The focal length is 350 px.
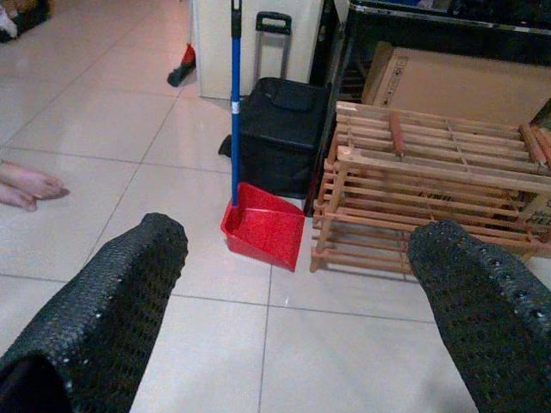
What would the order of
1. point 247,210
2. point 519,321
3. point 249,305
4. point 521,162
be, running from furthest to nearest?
point 247,210
point 249,305
point 521,162
point 519,321

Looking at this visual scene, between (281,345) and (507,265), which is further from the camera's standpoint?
(281,345)

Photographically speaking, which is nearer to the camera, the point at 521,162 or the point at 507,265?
the point at 507,265

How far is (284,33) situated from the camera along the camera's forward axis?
4.628ft

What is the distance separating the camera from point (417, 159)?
74.5cm

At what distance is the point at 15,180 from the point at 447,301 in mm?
1321

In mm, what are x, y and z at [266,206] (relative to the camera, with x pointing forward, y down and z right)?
(1167, 10, -27)

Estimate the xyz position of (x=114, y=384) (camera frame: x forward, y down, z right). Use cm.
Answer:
(6.4, 3.3, -2.9)

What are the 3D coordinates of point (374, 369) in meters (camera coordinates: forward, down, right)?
(0.868, 0.415, 0.251)

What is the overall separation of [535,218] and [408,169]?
559 millimetres

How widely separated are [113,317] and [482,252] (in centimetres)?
7.6

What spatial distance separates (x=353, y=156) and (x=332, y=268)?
0.442m

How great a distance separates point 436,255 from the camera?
89 millimetres

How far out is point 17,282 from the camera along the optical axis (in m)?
0.942

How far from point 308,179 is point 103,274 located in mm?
1114

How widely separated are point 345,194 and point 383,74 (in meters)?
0.319

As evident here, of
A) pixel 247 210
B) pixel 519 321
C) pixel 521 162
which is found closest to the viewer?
pixel 519 321

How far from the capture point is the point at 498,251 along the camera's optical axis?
7.5 centimetres

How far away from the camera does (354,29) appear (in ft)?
2.610

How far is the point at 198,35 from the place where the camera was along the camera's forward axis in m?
1.476

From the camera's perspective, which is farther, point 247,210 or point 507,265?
point 247,210

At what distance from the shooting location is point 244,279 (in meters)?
1.010

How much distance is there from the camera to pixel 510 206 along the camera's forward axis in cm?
96.2
